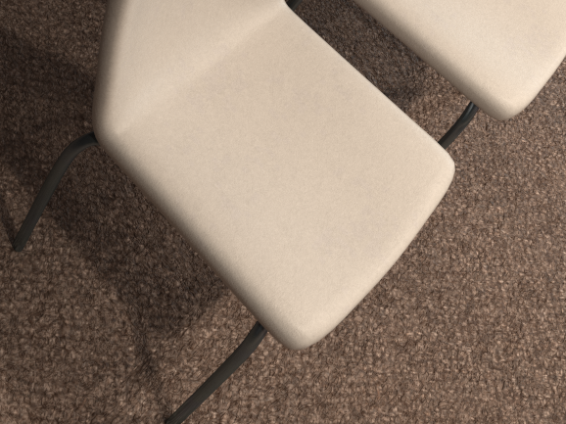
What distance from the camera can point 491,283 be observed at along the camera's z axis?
1.98 m

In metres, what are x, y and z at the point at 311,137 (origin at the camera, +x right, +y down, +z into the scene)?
(0.05, -0.12, 1.38)

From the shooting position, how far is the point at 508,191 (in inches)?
83.0

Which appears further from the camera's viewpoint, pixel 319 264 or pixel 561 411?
pixel 561 411

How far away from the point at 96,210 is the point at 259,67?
49 cm

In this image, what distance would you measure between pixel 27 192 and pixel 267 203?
58 centimetres

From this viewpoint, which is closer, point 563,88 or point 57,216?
point 57,216

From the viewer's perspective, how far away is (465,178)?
6.81 feet

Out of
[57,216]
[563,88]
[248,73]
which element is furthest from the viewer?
[563,88]

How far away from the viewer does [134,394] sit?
5.19ft

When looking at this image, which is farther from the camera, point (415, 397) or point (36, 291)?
point (415, 397)

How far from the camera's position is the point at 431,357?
1.84 metres

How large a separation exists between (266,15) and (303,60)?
0.10 metres

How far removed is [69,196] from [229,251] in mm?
570

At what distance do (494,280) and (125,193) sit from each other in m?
0.82

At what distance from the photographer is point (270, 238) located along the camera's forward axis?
4.14 ft

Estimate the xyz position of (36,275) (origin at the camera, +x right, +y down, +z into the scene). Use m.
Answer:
(-0.45, 0.12, 1.59)

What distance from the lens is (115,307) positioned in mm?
1625

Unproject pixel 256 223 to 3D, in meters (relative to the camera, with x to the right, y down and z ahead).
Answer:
(-0.04, 0.02, 1.26)

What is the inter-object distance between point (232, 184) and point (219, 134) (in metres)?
0.09

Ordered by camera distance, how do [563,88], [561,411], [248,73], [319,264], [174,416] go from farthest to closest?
[563,88] → [561,411] → [174,416] → [248,73] → [319,264]

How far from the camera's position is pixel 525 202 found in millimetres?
2114

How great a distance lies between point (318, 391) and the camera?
5.64 ft
